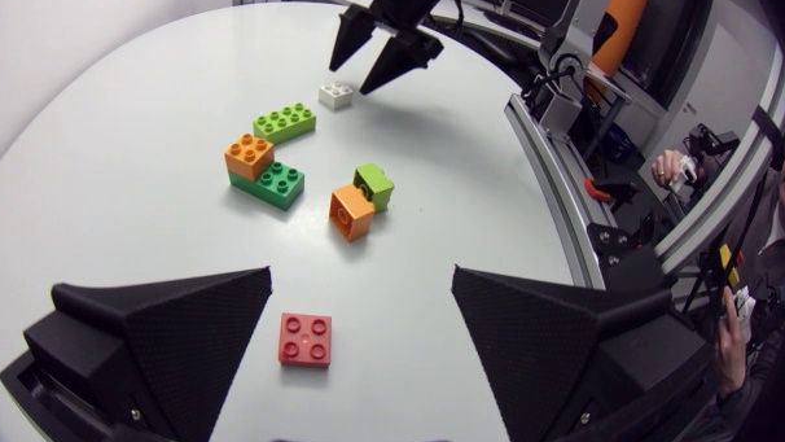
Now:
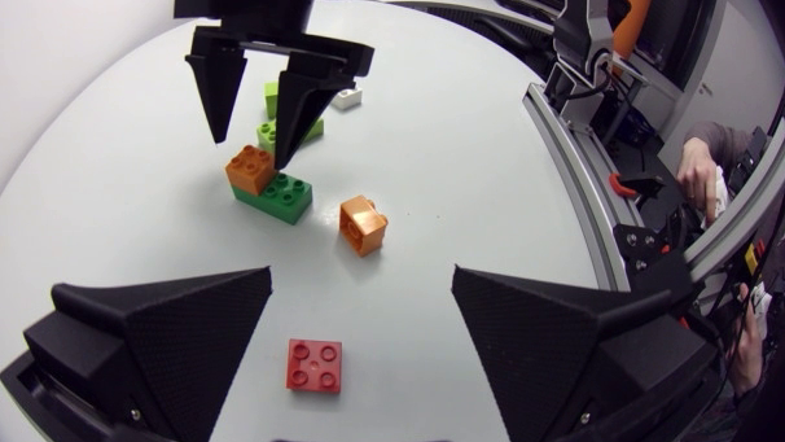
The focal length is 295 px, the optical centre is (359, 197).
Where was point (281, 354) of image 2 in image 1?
[274, 330]
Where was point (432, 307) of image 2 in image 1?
[415, 291]
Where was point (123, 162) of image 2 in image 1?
[119, 146]
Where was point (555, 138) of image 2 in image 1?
[533, 144]
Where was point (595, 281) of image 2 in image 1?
[570, 277]
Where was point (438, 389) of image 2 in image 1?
[422, 367]
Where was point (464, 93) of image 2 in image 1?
[448, 101]
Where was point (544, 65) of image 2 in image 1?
[528, 79]
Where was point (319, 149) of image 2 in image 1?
[311, 143]
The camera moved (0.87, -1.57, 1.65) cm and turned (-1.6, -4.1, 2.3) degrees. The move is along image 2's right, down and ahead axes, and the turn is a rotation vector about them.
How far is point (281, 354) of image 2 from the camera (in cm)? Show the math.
Match in image 1: (274, 330)
Lens distortion: too large to triangulate
Estimated depth ≈ 16.8 cm
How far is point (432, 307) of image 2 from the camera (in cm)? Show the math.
Match in image 1: (415, 291)
Lens distortion: too large to triangulate
Estimated depth ≈ 19.7 cm
